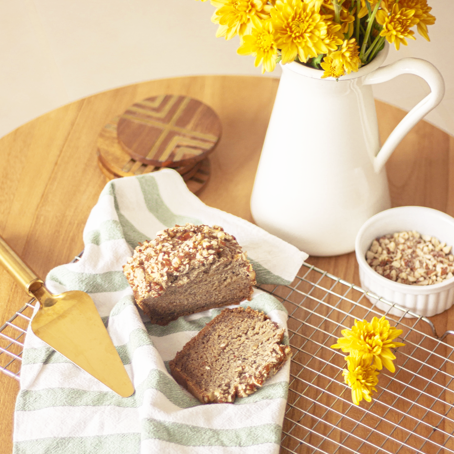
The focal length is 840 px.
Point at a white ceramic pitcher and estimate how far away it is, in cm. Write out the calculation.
Position in the image: (330, 154)
Edges: (285, 239), (387, 43)
Size in pixels = sqrt((387 - 285)^2 + (239 - 43)^2) = 221 px
True size ≈ 20.2 cm
Distance from the camera = focal length * true size / size in pixels = 840 * 20.2 / 221 = 76.8 cm
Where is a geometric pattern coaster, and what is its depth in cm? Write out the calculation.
Position in the image: (169, 130)
Edges: (117, 131), (220, 130)
Size in pixels = sqrt((220 - 117)^2 + (131 - 130)^2) = 103 px
True size ≈ 11.3 cm
Distance from the camera = focal length * true size / size in pixels = 840 * 11.3 / 103 = 92.2 cm
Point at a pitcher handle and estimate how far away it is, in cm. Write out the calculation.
Position in the image: (417, 110)
Edges: (379, 171), (421, 59)
Size in pixels = sqrt((421 - 379)^2 + (171 - 59)^2) = 120 px
True size ≈ 10.3 cm
Distance from the camera = focal length * true size / size in pixels = 840 * 10.3 / 120 = 72.1 cm
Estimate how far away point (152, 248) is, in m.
0.761
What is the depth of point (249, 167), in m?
0.937
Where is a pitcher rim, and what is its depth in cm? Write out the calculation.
Position in the image: (346, 76)
Edges: (283, 70), (383, 61)
Size in pixels = sqrt((383 - 283)^2 + (70 - 61)^2) = 100 px
True size ≈ 8.5 cm
Distance from the camera = focal length * true size / size in pixels = 840 * 8.5 / 100 = 71.4 cm
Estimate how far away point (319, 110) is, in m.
0.738
